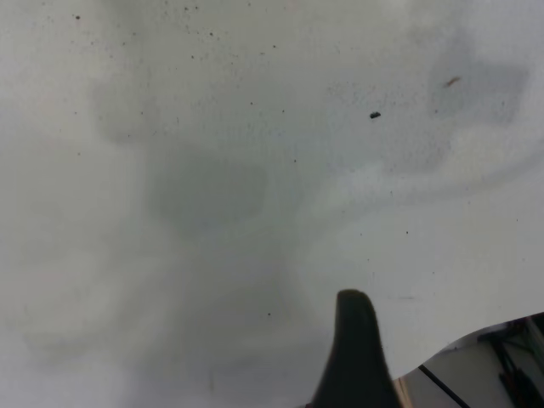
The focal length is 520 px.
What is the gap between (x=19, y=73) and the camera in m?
0.179

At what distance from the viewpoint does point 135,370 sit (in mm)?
266

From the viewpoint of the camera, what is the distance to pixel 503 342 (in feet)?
4.057

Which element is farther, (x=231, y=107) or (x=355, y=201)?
(x=355, y=201)

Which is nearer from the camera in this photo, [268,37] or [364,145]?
[268,37]

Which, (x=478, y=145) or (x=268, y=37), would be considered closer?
(x=268, y=37)

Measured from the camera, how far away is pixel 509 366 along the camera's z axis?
121.5 centimetres

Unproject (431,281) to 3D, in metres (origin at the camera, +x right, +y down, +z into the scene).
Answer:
(0.073, 0.034, 0.249)

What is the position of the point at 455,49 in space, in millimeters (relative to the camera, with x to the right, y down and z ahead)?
(63, -57, 186)

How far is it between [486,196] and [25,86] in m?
0.185

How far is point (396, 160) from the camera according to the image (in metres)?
0.210

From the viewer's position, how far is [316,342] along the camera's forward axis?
10.46 inches

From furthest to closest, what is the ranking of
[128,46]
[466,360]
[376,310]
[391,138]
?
1. [466,360]
2. [376,310]
3. [391,138]
4. [128,46]

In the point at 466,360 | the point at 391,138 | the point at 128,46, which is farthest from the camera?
the point at 466,360

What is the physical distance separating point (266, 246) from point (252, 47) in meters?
0.087

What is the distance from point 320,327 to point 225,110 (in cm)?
12.4

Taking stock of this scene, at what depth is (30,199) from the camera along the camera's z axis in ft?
0.675

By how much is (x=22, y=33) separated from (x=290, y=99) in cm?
9.2

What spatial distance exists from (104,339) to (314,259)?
109mm

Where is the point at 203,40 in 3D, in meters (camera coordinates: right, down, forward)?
(-0.025, -0.058, 0.178)

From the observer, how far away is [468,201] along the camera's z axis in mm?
224

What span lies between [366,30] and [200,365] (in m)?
0.181

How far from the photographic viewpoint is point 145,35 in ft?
0.575
